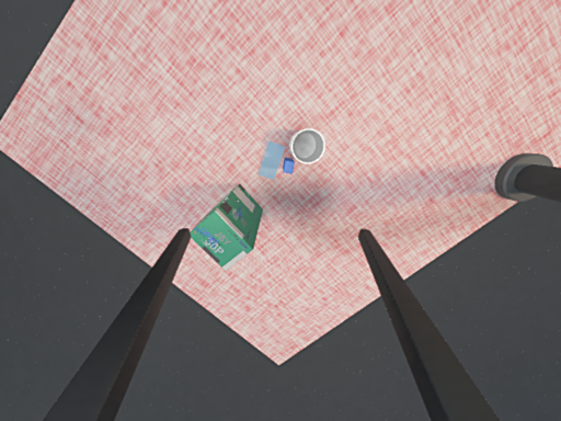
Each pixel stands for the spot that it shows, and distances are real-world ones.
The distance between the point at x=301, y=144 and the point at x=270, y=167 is 2.8 inches.
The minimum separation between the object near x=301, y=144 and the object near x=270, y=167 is 0.3 inches.
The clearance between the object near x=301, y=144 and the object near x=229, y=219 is 4.5 inches.
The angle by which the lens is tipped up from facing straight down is 18°.
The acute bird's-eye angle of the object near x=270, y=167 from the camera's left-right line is 71°.
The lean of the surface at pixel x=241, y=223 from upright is 0°.
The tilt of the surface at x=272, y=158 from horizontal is 0°.
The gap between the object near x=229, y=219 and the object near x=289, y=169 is 3.3 inches.
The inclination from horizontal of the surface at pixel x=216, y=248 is 0°.
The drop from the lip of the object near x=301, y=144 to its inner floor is 3.0 inches.
